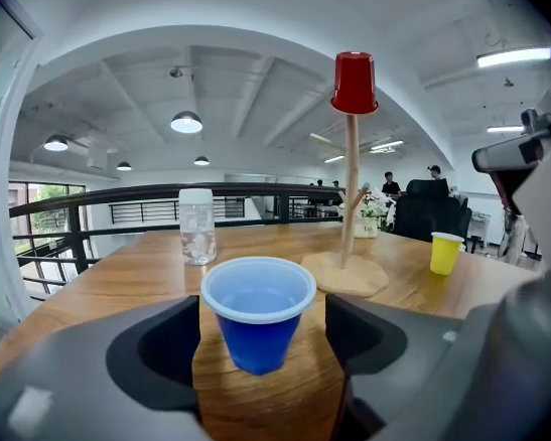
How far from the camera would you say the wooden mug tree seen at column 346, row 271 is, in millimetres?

I'd estimate 242 millimetres.

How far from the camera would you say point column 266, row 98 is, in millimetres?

I'd estimate 3432 millimetres.

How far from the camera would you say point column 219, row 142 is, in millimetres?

I'd estimate 5562 millimetres.

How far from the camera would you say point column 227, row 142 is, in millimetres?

I'd estimate 5695 millimetres.

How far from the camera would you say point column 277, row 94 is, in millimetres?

I'd estimate 3274 millimetres.

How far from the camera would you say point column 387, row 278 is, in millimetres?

I'd estimate 216 millimetres.

